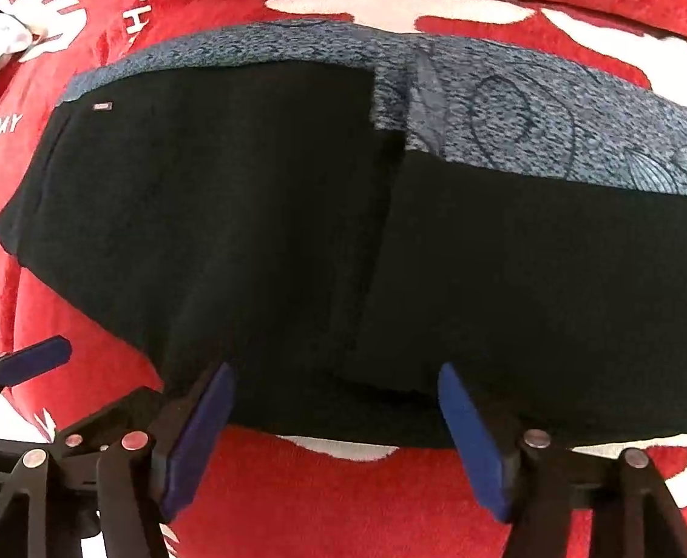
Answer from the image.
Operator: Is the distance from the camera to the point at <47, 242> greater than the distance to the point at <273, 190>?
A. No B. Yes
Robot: B.
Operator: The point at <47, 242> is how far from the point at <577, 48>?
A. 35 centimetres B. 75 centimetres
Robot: A.
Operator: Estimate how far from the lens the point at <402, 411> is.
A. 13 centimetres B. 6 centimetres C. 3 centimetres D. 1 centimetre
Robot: A.
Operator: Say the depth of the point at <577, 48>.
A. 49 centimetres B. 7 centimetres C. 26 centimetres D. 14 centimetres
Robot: D.
